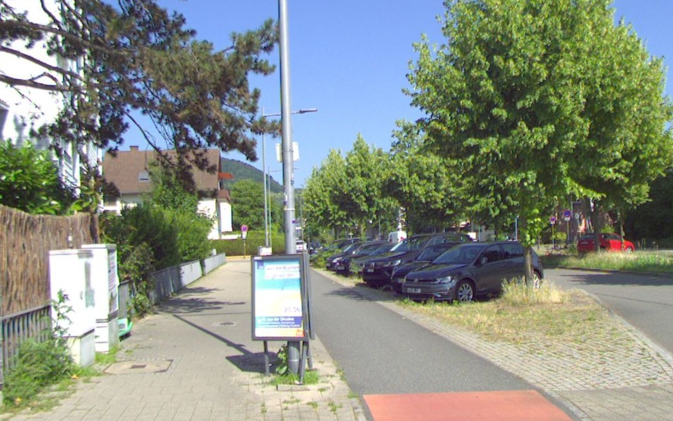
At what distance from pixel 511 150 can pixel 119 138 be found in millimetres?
10215

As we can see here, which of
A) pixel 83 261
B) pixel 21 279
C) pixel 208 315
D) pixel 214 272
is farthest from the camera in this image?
pixel 214 272

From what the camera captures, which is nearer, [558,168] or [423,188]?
[558,168]

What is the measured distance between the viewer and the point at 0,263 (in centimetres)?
614

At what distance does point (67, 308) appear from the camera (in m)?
7.30

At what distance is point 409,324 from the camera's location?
1126 centimetres

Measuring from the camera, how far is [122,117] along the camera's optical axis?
51.7ft

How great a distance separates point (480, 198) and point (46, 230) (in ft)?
97.3

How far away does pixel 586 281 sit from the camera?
19.5m

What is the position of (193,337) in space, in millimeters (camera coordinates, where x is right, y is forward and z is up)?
(-2210, 9811, -1902)

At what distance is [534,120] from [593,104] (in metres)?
1.18

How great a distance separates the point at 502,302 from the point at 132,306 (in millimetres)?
7741

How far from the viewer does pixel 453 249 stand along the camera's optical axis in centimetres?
1702

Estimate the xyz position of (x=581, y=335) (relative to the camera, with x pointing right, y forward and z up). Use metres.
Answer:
(3.64, 9.47, -1.78)

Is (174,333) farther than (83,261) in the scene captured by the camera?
Yes

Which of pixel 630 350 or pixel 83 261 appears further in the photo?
pixel 630 350

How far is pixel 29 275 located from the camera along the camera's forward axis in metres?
6.85

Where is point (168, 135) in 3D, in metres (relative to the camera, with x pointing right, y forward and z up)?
(-3.74, 14.30, 1.61)

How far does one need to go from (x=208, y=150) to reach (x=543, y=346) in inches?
306

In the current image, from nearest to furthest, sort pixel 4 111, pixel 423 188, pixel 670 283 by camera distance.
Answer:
pixel 670 283 < pixel 4 111 < pixel 423 188

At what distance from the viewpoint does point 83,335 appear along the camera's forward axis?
746 cm

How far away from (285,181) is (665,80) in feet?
74.8

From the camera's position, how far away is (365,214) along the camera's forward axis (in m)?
36.0
